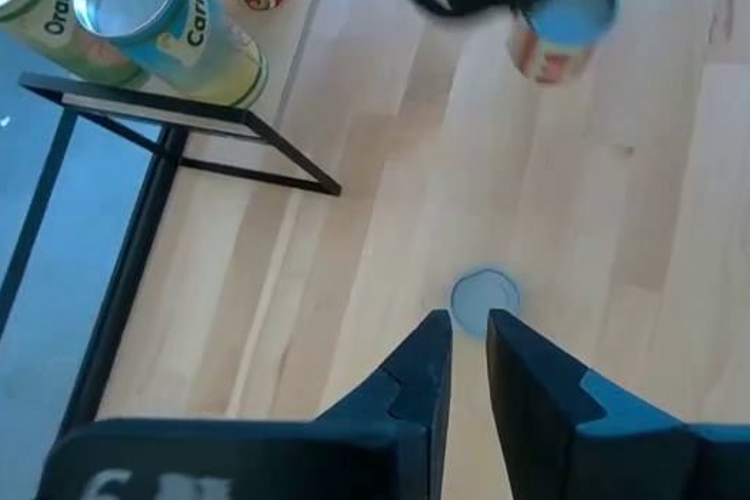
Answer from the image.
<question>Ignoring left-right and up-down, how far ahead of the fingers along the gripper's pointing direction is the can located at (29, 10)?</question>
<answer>That'd be 22.1 centimetres.</answer>
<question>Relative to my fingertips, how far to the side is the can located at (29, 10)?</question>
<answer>Around 25.6 centimetres left.</answer>
